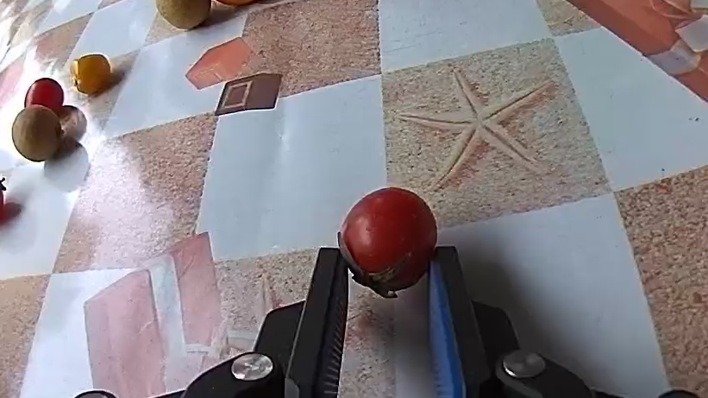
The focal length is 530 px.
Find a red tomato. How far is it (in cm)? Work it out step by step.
Position in the image: (389, 238)
Edges: (367, 194), (414, 285)
Span in pixels = √((414 - 367)² + (285 - 194)²) = 102 px
Physical span ≈ 2.3 cm
Depth = focal length × physical span / span in pixels = 530 × 2.3 / 102 = 12.0 cm
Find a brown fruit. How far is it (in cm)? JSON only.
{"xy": [184, 3], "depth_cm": 23.4}
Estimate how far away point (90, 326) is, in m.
0.144
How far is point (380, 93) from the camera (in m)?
0.181
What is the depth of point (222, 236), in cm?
15.8
